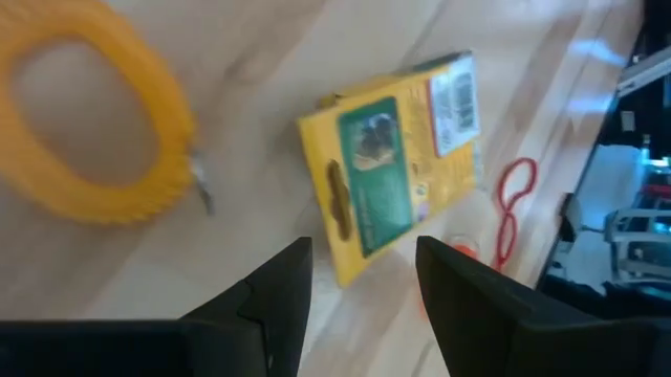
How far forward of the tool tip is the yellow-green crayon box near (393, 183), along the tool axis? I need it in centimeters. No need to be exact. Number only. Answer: 4
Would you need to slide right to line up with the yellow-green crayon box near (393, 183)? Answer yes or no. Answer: yes
